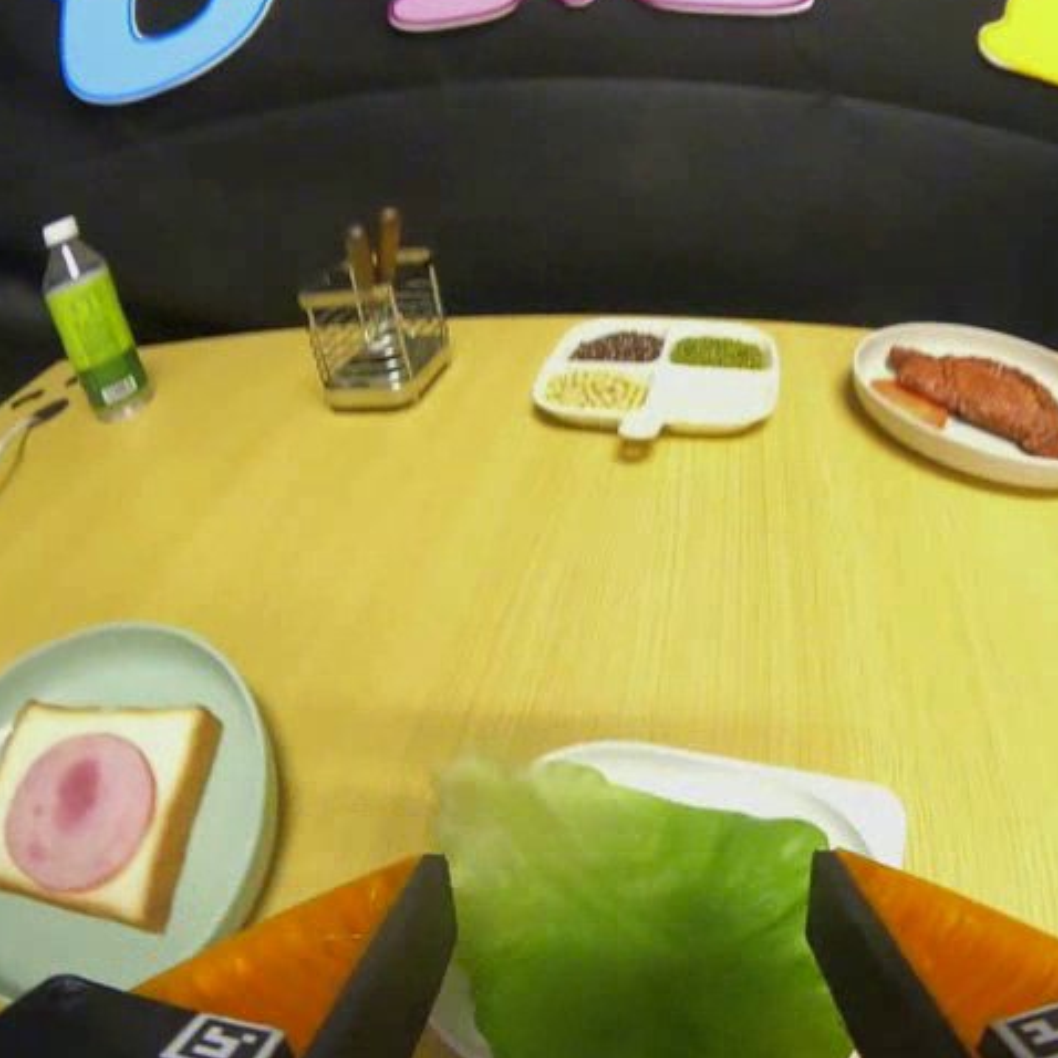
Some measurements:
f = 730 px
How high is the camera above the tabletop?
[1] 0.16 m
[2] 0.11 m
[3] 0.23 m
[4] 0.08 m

[3]

